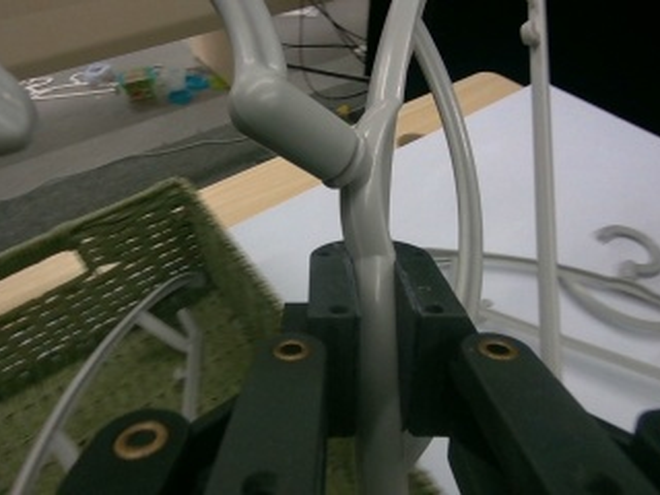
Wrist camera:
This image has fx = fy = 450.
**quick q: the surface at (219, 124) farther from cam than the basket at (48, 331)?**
Yes.

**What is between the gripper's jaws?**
Part of a grey hanger is between the gripper's jaws.

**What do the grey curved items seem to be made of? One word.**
Plastic

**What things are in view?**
Grey plastic hangers, a green woven basket, a black gripper, a white-topped table and cables

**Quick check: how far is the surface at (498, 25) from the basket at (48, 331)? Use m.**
1.387m.

